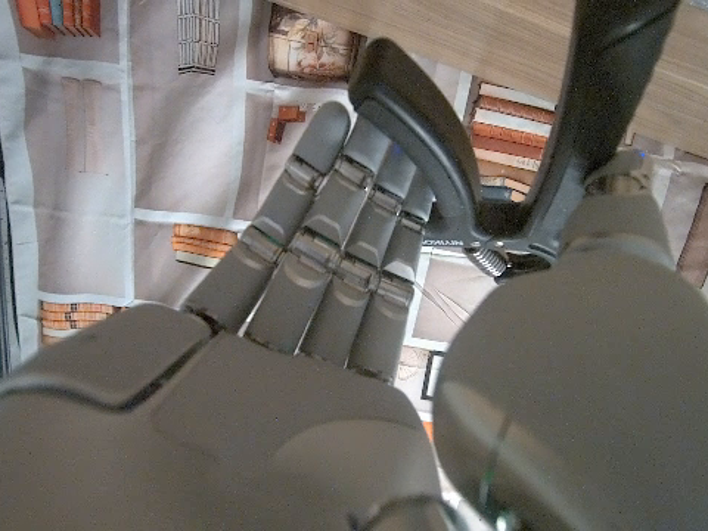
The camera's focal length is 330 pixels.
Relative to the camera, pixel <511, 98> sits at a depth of 521 millimeters.
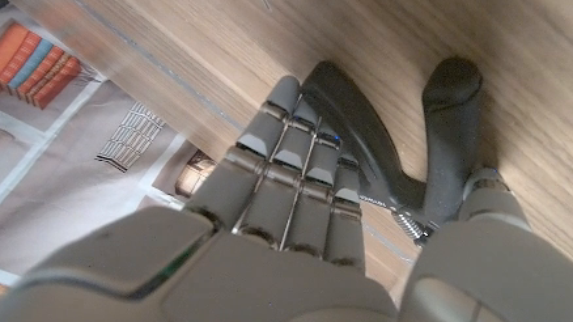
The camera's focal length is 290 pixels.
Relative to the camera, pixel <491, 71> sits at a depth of 65 millimeters.
